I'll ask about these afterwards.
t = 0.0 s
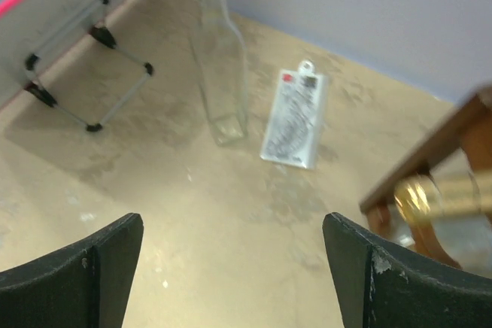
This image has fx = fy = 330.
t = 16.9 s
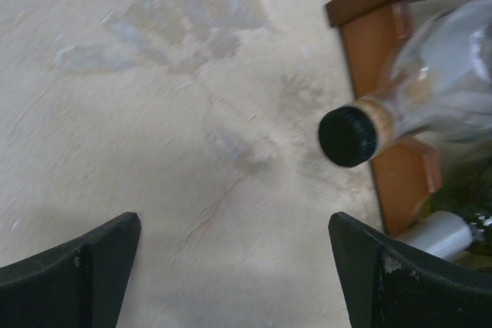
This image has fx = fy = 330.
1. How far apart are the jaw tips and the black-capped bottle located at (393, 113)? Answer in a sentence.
The distance separating the black-capped bottle located at (393, 113) from the fingertips is 0.093 m.
